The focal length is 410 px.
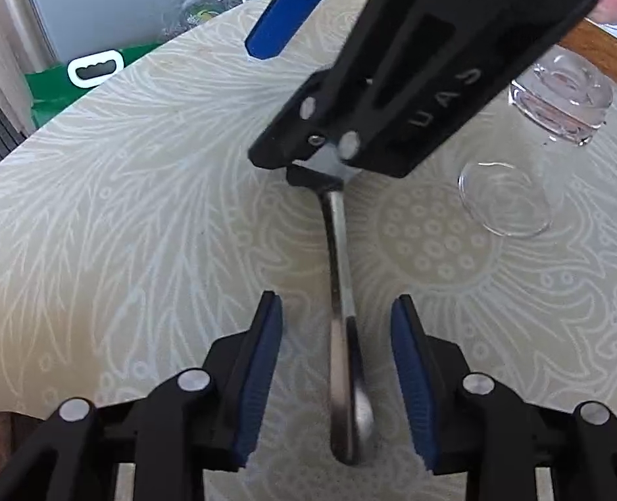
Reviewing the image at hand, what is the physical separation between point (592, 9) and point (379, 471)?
129 millimetres

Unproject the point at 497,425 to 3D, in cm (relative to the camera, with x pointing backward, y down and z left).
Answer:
(-6.3, 3.3, -3.4)

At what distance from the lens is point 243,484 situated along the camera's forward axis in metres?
0.106

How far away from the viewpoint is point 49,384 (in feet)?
0.394

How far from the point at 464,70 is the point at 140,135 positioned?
15.5 cm

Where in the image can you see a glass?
[533,157]

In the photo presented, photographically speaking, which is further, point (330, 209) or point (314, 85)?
point (330, 209)

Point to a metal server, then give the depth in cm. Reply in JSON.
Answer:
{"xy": [346, 348], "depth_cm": 12.3}

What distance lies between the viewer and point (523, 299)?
130 mm

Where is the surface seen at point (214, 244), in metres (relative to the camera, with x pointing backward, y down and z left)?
(-0.146, -0.002, 0.034)

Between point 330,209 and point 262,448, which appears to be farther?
point 330,209

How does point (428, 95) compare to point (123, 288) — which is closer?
point (428, 95)

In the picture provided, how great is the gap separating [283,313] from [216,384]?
0.054 meters

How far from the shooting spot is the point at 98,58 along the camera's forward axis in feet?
1.726

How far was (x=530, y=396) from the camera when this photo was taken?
113 mm

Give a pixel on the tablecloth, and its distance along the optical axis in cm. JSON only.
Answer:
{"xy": [139, 242], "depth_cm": 14.8}

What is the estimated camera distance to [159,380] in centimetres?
12.2

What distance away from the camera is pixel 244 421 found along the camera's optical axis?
7.5cm

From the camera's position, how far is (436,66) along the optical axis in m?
0.072
